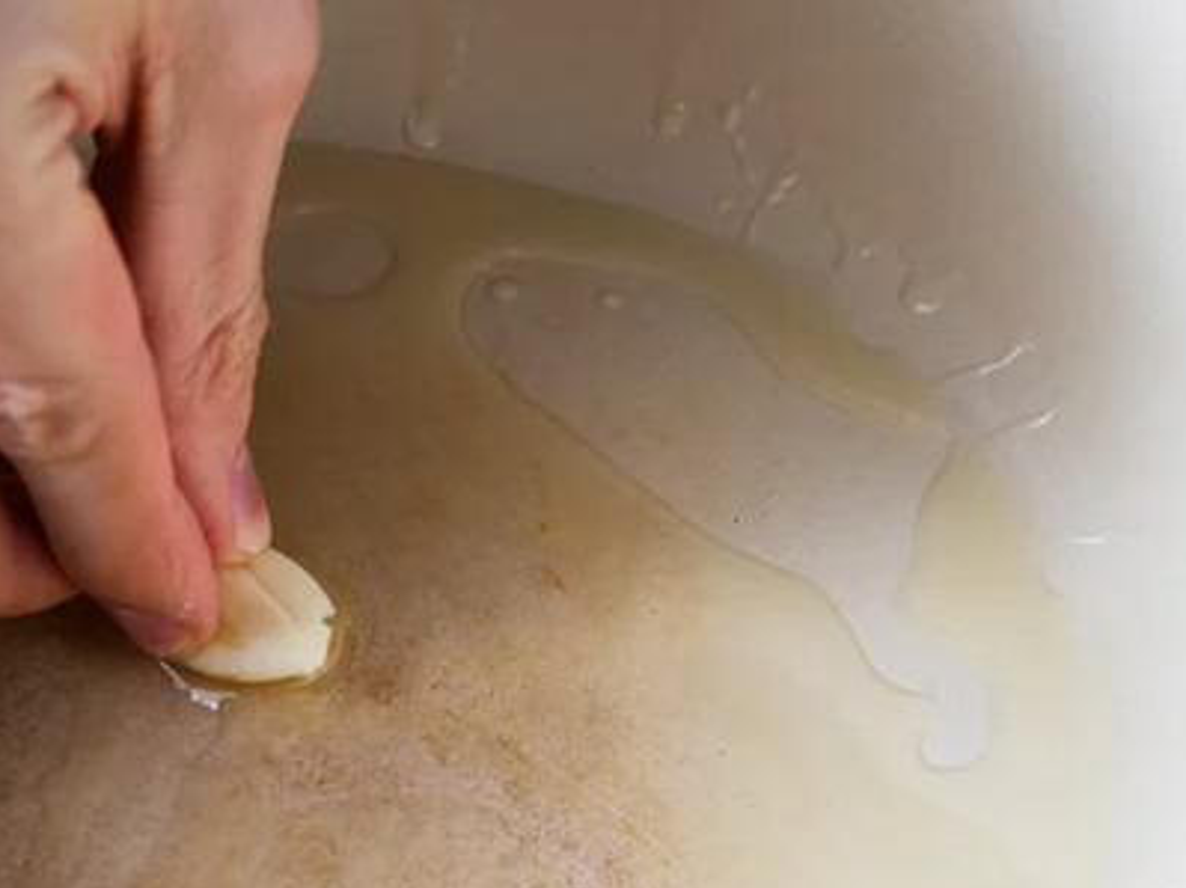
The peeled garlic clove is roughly 18 mm across.
